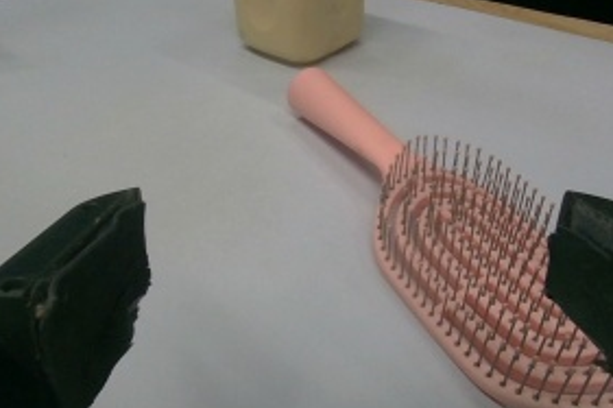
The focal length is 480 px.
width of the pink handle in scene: 2 centimetres.
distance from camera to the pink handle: 26 centimetres.
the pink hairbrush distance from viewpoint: 20 centimetres.
